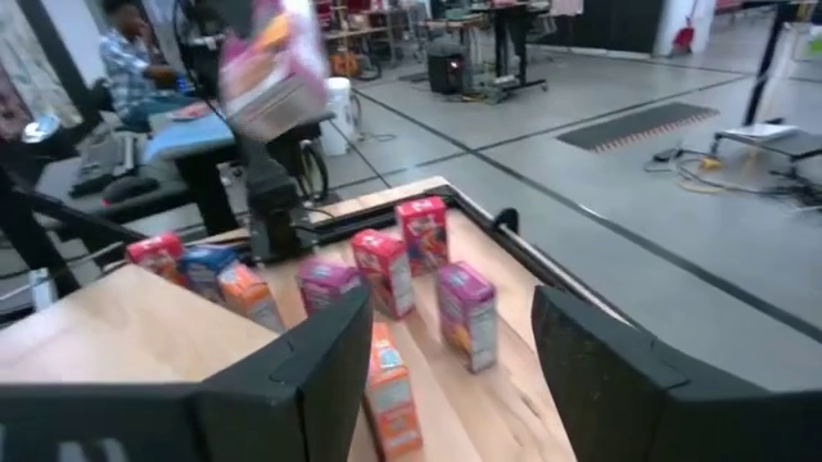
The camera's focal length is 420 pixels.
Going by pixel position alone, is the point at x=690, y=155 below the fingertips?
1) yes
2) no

2

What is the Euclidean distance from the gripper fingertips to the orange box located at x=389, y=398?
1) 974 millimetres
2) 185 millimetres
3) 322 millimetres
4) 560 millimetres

3

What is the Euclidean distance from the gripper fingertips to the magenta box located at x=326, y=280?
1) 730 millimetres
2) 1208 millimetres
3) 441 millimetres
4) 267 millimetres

3

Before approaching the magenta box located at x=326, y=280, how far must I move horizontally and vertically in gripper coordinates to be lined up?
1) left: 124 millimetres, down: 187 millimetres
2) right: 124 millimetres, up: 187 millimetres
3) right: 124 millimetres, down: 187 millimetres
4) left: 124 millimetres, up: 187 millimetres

1

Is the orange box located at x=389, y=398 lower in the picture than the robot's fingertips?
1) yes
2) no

1

